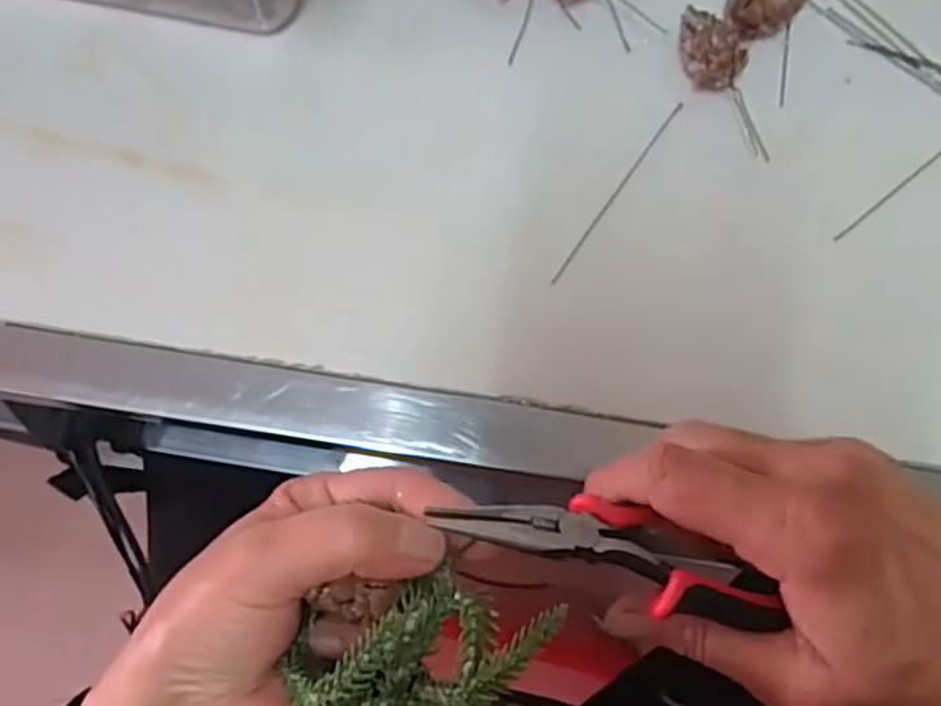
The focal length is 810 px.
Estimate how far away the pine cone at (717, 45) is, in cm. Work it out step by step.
Edge pixels: (706, 11), (706, 93)
Physical span ≈ 3.6 cm
Apparent span = 93 - 11 = 82 px
Depth = focal length · physical span / apparent span = 810 · 3.6 / 82 = 35.6 cm
